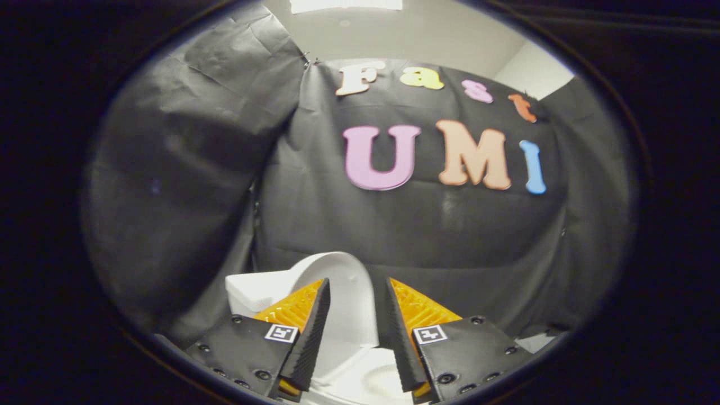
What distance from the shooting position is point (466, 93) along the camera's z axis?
25.80 inches

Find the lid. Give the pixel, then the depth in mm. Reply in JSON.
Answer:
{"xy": [343, 293], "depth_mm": 429}

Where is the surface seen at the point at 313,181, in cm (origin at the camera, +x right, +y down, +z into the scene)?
(-20.8, -13.1, 72.7)

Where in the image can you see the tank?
(253, 293)

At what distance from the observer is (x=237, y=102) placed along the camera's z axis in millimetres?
414

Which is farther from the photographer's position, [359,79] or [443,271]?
[359,79]

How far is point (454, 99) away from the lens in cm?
65.8

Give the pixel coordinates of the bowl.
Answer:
(366, 377)

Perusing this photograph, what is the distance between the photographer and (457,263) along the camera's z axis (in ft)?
2.04

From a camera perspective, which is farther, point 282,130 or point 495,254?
point 282,130

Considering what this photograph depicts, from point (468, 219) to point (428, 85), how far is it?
772mm

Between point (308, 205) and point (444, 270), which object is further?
point (308, 205)

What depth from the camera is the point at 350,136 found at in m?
0.72

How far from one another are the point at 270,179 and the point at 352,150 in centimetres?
37.9

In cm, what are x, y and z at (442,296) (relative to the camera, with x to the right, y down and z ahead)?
(31.2, 39.2, 60.9)

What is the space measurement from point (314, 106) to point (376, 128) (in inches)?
14.45

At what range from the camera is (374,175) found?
69.4 centimetres

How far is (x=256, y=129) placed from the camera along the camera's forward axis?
55.2cm

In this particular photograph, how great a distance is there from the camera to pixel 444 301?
0.60 m

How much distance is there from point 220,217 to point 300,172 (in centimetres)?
39.1
